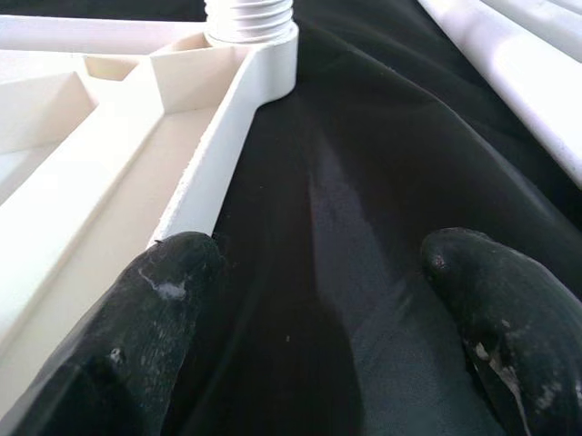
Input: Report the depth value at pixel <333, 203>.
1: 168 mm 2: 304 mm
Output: 1
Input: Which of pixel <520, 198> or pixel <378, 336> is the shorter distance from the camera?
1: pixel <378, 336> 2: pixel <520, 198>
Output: 1
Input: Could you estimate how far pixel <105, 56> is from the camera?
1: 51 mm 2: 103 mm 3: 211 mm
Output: 3
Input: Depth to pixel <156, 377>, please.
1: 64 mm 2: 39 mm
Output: 1
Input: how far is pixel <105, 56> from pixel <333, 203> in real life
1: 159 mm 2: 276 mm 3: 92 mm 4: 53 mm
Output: 1
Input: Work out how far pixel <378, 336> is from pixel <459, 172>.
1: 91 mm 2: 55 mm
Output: 1
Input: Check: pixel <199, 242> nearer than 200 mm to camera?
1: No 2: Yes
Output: 2
